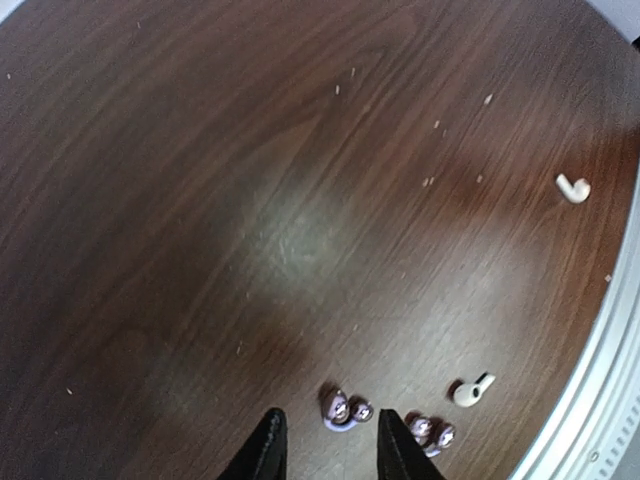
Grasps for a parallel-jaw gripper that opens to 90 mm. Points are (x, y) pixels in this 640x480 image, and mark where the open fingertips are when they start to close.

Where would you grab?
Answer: [[575, 165], [578, 222]]

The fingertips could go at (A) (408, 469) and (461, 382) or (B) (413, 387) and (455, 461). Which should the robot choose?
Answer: B

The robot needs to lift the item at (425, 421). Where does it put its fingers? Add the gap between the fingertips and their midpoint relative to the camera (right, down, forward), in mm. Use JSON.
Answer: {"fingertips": [[432, 471], [435, 390]], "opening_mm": 57, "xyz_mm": [66, 115, 184]}

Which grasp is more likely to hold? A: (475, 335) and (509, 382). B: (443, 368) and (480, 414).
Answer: B

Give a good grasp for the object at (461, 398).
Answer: [[447, 377], [476, 407]]

